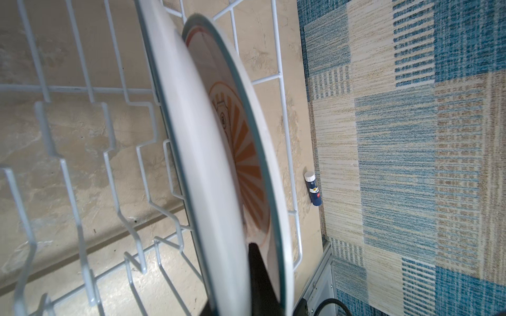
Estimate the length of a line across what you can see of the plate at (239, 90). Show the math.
Real size ≈ 11.6 cm
Opposite edges: (205, 16), (293, 299)
Size in the image = √((293 - 205)² + (299 - 16)²) = 296 px
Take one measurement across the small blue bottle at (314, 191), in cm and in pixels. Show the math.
Real size ≈ 10.1 cm
Opposite edges: (308, 171), (318, 205)
Size in the image = √((318 - 308)² + (205 - 171)²) = 35 px
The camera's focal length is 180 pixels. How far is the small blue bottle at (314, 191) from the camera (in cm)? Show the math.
Depth = focal length × real size / size in the image = 180 × 10.1 / 35 = 51.9 cm
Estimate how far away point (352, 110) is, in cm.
47.3
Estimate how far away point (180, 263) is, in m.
0.225
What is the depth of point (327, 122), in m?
0.524
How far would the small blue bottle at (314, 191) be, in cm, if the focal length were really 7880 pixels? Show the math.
Depth = focal length × real size / size in the image = 7880 × 10.1 / 35 = 2273.9 cm
